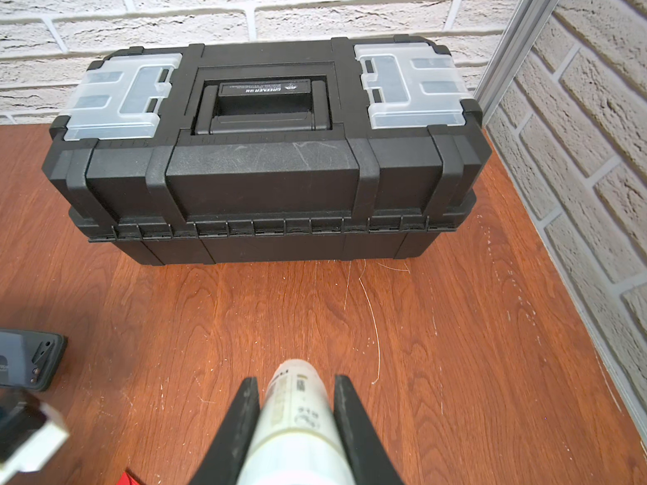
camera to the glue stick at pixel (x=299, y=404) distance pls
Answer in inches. 2.8 in
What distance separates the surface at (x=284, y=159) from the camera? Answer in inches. 9.1 in
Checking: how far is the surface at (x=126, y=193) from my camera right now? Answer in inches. 9.4 in
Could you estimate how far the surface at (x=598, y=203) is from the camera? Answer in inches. 14.8 in
